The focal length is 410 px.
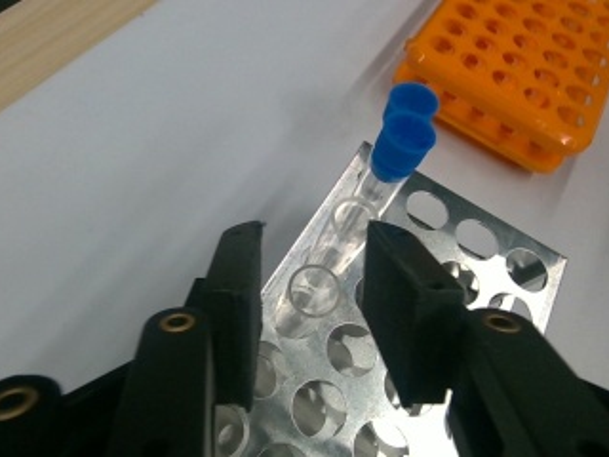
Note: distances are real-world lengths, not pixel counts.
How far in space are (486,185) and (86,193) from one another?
257mm

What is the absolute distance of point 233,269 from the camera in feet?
0.27

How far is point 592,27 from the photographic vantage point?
30.8 centimetres

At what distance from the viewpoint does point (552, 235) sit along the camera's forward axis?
0.926 feet

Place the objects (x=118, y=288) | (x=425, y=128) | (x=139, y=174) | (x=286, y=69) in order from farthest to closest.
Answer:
(x=286, y=69) > (x=139, y=174) > (x=118, y=288) > (x=425, y=128)

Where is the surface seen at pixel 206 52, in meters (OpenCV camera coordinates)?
(-0.072, -0.129, 0.297)

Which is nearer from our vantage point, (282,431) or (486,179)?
(282,431)

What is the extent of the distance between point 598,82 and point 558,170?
6.0cm

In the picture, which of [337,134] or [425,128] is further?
[337,134]

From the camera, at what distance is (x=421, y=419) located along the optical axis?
142 mm

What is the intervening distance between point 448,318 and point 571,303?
23.4 centimetres

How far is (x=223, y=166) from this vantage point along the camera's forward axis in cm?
25.7

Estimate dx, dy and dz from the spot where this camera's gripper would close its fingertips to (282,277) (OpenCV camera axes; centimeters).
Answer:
(-1.0, 1.1, 4.2)

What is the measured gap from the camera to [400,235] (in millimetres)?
97

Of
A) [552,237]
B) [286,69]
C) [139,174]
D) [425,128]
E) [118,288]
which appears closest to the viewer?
[425,128]

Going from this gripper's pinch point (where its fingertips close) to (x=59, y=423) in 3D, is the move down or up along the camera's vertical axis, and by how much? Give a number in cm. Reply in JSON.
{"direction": "down", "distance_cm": 2.0}

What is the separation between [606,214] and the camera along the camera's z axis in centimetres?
29.9

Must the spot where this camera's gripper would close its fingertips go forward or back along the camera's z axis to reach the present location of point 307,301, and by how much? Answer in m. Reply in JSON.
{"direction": "forward", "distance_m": 0.039}

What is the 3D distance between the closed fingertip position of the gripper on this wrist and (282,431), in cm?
6.1

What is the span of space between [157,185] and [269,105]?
97 mm

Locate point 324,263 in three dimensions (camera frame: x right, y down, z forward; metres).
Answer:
(0.007, 0.014, 0.161)

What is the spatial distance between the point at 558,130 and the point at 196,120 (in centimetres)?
22.3

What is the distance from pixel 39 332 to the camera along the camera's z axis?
19.6 centimetres

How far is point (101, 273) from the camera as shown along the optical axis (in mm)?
215

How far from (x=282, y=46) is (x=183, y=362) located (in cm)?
29.7

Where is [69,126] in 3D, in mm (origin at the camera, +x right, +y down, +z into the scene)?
(-148, -64, 249)

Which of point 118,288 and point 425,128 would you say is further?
point 118,288
